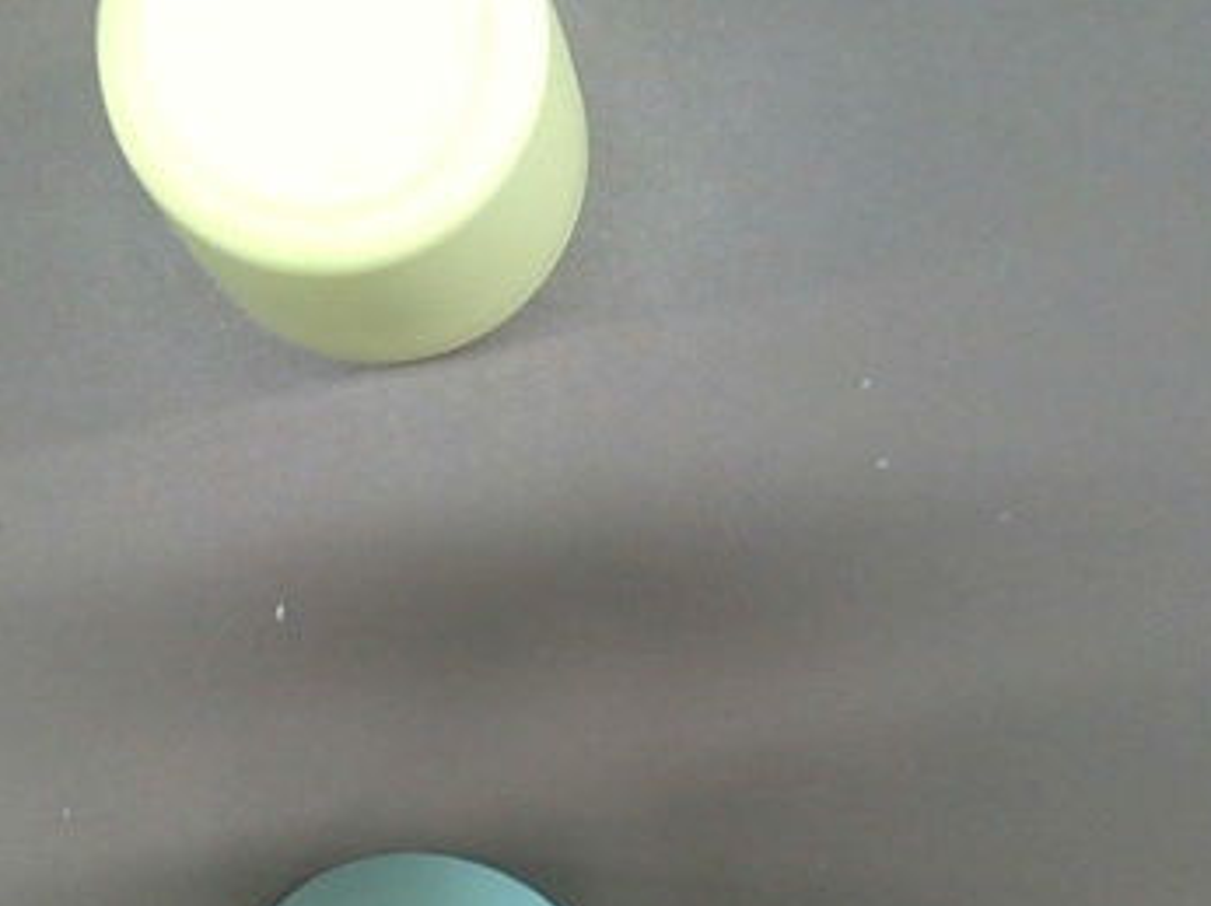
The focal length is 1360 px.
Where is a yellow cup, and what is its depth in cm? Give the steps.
Position in the image: (341, 64)
Edges: (135, 171), (554, 3)
Span in the image = √((554 − 135)² + (171 − 3)²) = 451 px
Actual span ≈ 5.6 cm
Distance from the camera = focal length × actual span ÷ span in the image = 1360 × 5.6 ÷ 451 = 16.9 cm
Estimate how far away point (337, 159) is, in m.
0.165
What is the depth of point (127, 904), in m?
0.266
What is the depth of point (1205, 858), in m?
0.255
